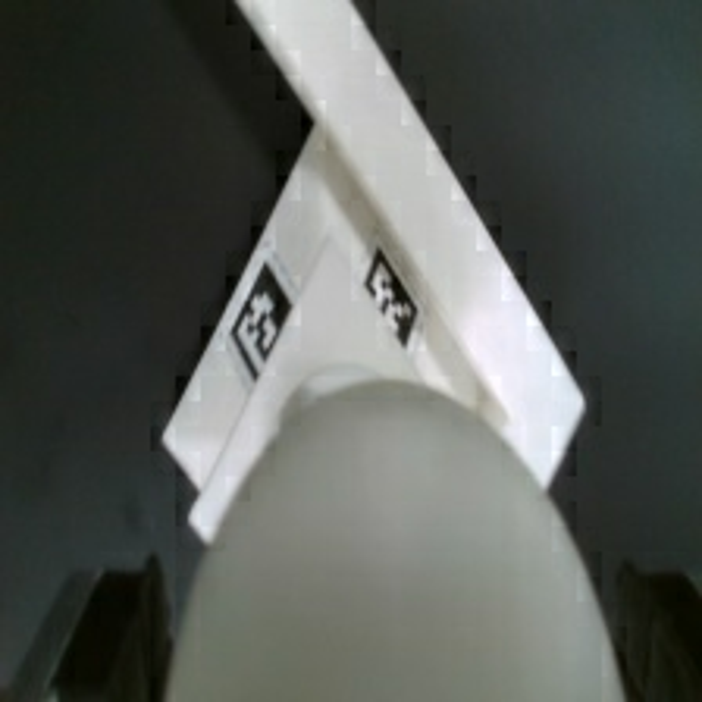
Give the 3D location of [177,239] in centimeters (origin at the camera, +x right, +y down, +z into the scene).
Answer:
(-6.6, -2.2, 18.2)

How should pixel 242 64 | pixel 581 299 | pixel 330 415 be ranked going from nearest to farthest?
pixel 330 415
pixel 242 64
pixel 581 299

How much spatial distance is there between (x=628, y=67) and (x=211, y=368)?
6.78 inches

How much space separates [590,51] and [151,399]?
184 mm

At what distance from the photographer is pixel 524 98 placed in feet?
0.629

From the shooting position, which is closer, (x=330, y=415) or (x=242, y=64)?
(x=330, y=415)

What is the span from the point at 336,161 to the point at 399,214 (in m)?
0.028

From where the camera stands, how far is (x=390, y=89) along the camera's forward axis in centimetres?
15.6

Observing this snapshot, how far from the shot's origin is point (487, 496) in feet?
0.219

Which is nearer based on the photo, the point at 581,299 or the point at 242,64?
the point at 242,64

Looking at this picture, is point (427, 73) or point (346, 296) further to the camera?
point (427, 73)

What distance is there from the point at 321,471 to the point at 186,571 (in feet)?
0.473

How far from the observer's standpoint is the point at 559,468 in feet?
0.675

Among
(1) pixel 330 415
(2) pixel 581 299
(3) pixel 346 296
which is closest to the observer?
(1) pixel 330 415

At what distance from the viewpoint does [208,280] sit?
0.184 m

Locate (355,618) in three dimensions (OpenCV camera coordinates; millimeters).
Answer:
(0, 20, 64)

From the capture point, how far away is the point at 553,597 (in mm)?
65

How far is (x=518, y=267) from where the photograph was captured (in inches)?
7.75

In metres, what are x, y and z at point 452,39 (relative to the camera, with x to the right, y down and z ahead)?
(0.036, -0.065, 0.187)

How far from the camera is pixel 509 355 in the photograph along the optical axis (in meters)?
0.169

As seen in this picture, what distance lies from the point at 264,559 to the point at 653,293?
19.4 centimetres

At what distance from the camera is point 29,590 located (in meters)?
0.187

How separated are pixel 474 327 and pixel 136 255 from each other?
0.400 feet
